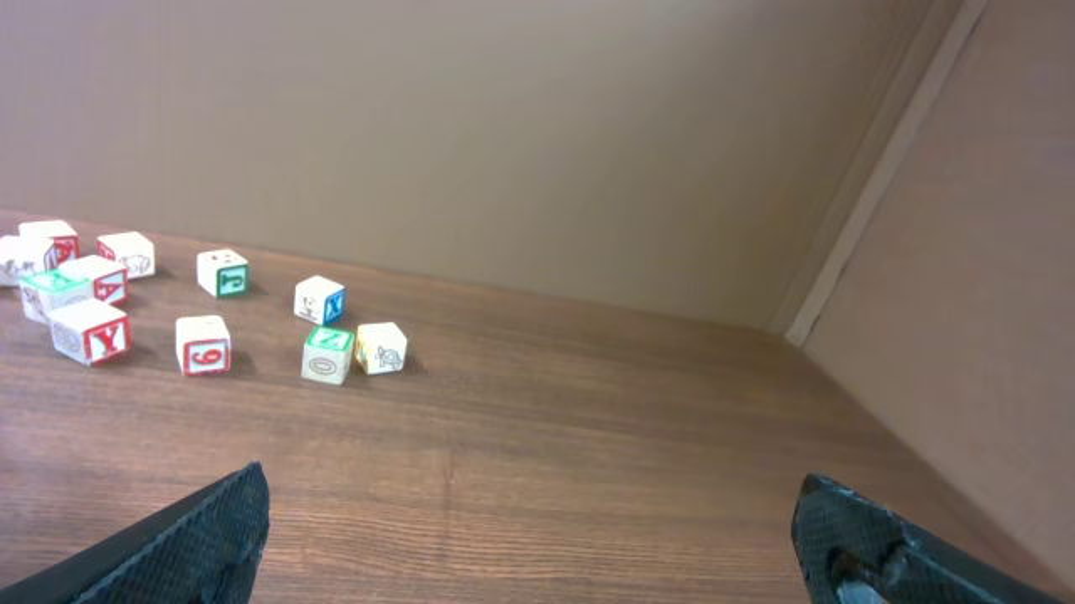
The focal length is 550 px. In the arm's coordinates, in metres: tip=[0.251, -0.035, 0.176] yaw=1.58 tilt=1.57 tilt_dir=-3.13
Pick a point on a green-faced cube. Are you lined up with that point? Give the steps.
Green-faced cube: pixel (330, 343)
Where the gripper would land if lowered straight down: below the image
Gap right in the image ~ -0.115 m
Gap up in the image ~ 0.280 m
Image right, in the arm's axes = (cos(yaw), sin(yaw)) = (cos(1.58), sin(1.58)) = (-0.009, 1.000)
Image up, in the arm's axes = (-sin(yaw), cos(yaw)) = (-1.000, -0.009)
Move = gap right * image right + gap up * image up = -0.115 * (-0.009, 1.000) + 0.280 * (-1.000, -0.009) = (-0.279, -0.118) m
New position = tip + move = (0.251, -0.035) + (-0.279, -0.118) = (-0.028, -0.153) m
Distance to move = sqrt((-0.279)**2 + (-0.118)**2) = 0.303 m
Lined up (within 0.02 m)? 0.303 >= 0.02, so no
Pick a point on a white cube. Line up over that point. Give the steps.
White cube: pixel (382, 341)
Where the gripper would land if lowered straight down: below the image
Gap right in the image ~ -0.081 m
Gap up in the image ~ 0.303 m
Image right, in the arm's axes = (cos(yaw), sin(yaw)) = (cos(1.58), sin(1.58)) = (-0.009, 1.000)
Image up, in the arm's axes = (-sin(yaw), cos(yaw)) = (-1.000, -0.009)
Move = gap right * image right + gap up * image up = -0.081 * (-0.009, 1.000) + 0.303 * (-1.000, -0.009) = (-0.302, -0.084) m
New position = tip + move = (0.251, -0.035) + (-0.302, -0.084) = (-0.051, -0.119) m
Distance to move = sqrt((-0.302)**2 + (-0.084)**2) = 0.313 m
Lined up before moving (within 0.02 m)? 0.313 >= 0.02, so no
